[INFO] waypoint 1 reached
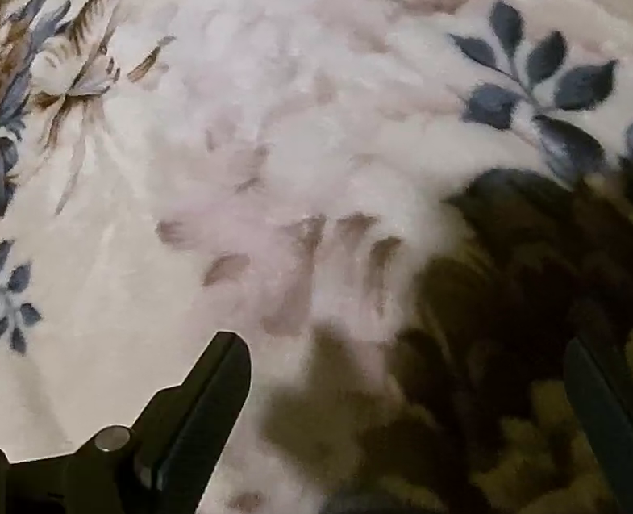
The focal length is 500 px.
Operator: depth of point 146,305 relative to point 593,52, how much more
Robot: 4.0 centimetres
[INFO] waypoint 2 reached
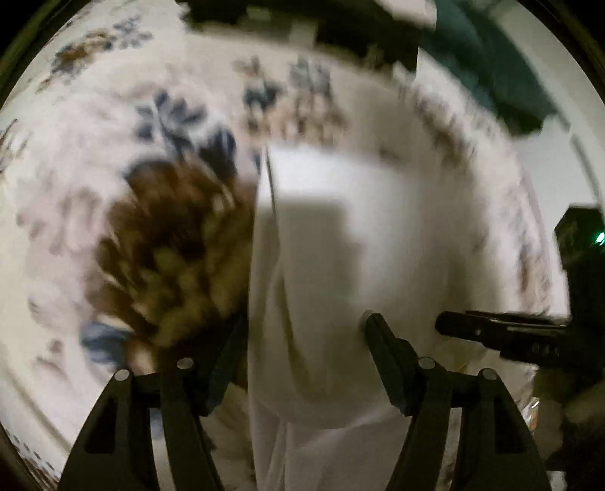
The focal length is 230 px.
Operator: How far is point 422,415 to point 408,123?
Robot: 36.0 centimetres
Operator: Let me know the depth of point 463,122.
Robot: 39.5 centimetres
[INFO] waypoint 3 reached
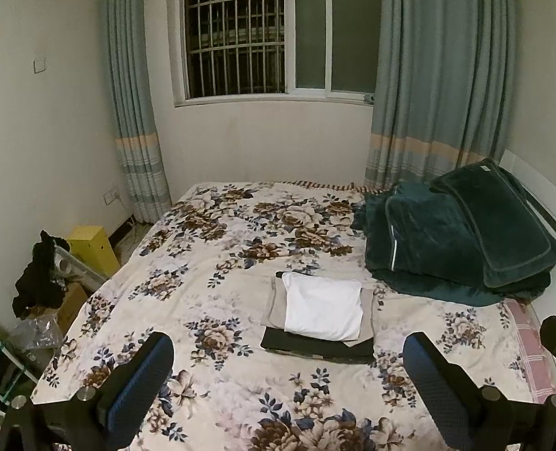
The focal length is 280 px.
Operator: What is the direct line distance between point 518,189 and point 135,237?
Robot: 299.9 centimetres
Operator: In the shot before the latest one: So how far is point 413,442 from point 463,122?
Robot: 62.4 centimetres
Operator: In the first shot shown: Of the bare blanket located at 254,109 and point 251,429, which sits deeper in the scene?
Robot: the bare blanket located at 254,109
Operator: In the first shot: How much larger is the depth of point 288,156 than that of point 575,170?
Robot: 3.8 centimetres
